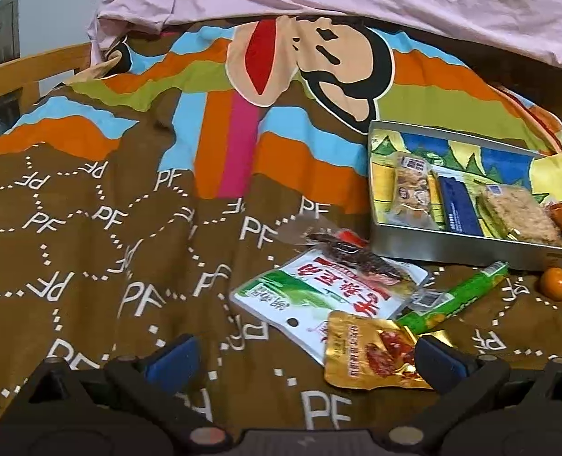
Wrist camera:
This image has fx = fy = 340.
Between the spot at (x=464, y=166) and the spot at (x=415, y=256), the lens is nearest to the spot at (x=415, y=256).
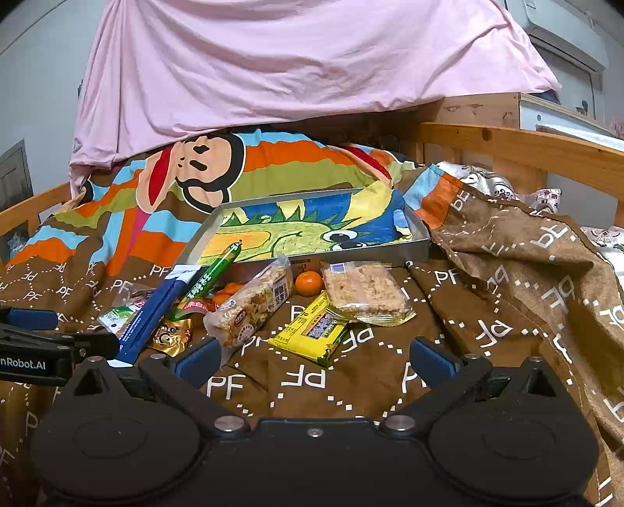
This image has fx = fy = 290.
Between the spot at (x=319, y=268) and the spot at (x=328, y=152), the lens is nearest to the spot at (x=319, y=268).
